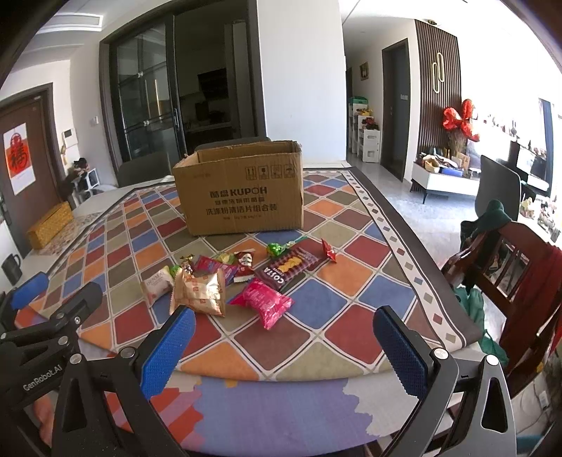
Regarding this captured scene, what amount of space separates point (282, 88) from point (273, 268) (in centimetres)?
145.4

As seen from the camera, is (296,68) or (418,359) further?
(296,68)

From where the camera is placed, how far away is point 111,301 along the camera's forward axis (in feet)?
0.915

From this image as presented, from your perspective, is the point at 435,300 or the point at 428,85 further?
the point at 428,85

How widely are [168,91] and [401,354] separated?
2067 millimetres

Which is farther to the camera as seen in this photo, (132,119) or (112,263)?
(132,119)

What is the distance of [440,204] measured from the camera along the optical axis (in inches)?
81.43

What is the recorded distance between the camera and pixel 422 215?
1885 mm

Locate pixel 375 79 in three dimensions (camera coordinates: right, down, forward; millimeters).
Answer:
(1562, -2776, 2686)

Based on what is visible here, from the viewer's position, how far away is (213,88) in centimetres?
279.2

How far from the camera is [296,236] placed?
0.403m

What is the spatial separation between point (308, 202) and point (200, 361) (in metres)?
0.416

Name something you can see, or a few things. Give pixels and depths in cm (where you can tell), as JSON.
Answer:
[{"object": "wooden chair", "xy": [509, 266]}, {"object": "white DENMA pack", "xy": [156, 284], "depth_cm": 28.2}, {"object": "gold bag", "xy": [200, 293], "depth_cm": 25.5}, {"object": "pink bag", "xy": [262, 303], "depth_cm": 24.5}, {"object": "dark COSTA biscuit pack", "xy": [286, 266], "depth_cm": 30.9}, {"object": "open cardboard box", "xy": [241, 187], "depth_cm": 35.8}]

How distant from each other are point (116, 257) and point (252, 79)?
1.466 m

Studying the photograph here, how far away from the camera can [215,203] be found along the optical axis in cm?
37.4

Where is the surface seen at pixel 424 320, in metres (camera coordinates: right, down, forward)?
(0.181, 0.101, 0.225)

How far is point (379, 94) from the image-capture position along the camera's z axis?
2.732 metres

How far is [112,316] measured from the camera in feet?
0.834
